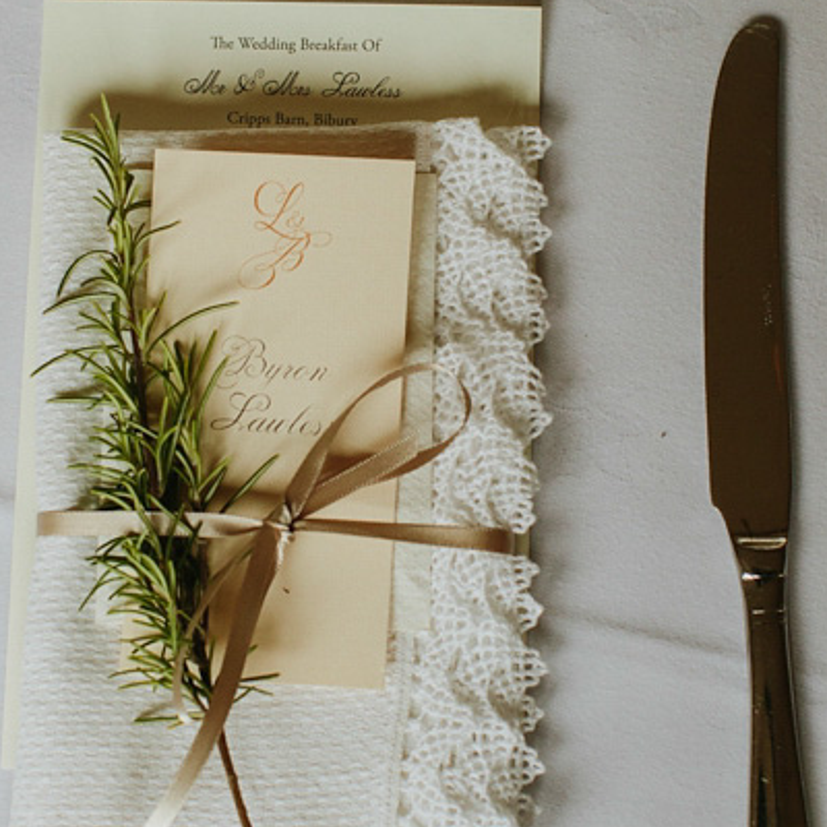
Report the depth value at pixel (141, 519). Depth: 16.8 in.
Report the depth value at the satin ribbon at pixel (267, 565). Depth: 16.8 in.
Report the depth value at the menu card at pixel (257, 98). Depth: 18.3 in.
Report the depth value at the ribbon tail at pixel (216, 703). Depth: 16.2 in.
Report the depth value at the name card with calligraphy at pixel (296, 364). Depth: 17.5 in.
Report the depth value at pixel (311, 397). Depth: 17.4 in.
